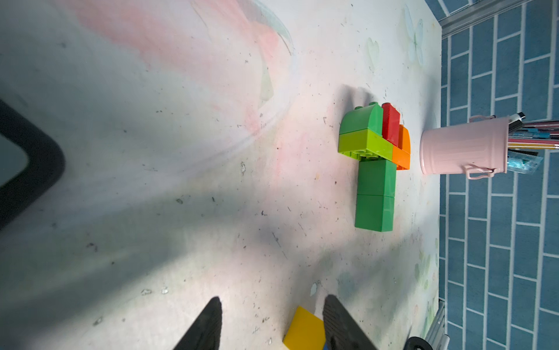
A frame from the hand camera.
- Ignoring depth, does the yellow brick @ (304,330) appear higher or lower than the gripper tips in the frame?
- The yellow brick @ (304,330) is lower in the frame.
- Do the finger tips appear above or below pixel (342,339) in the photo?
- In the photo, the finger tips are above pixel (342,339).
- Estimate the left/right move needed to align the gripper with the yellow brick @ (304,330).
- The off-center distance of the yellow brick @ (304,330) from the gripper centerline is 0.03 meters right.
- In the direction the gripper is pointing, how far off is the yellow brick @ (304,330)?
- The gripper's remaining advance to be level with the yellow brick @ (304,330) is 0.04 meters.
